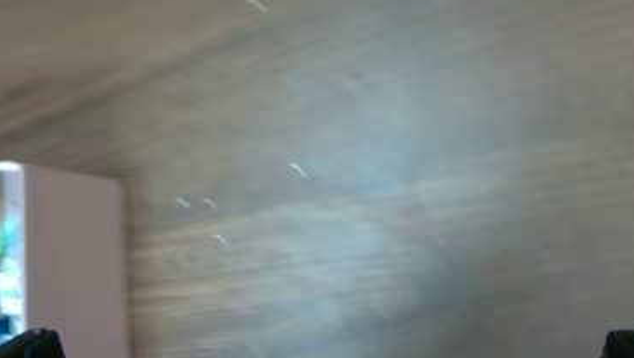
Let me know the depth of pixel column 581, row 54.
32.5 cm
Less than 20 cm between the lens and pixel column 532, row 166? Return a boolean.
false
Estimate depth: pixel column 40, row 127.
37.7 cm
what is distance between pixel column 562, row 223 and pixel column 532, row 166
3.6 cm
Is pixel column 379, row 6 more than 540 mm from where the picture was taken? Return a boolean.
false
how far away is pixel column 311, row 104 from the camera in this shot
34.8 cm
